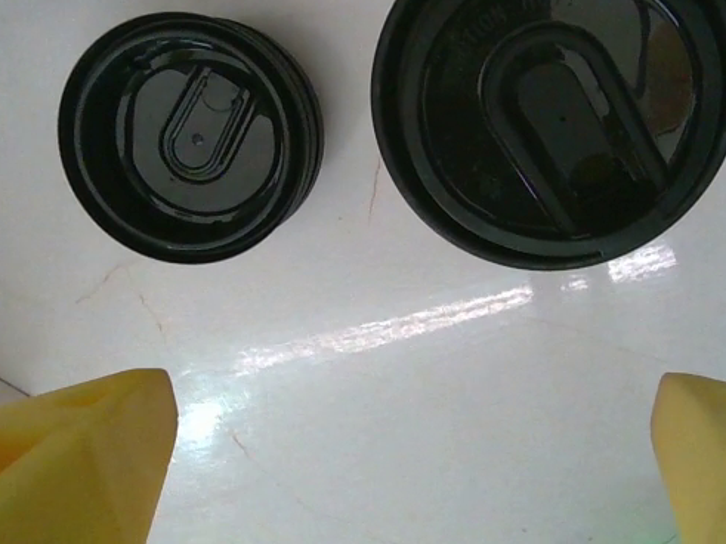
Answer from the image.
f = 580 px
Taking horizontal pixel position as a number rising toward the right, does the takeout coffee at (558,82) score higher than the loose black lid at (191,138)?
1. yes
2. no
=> 1
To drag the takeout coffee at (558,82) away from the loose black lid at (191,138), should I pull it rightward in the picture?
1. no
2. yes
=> 2
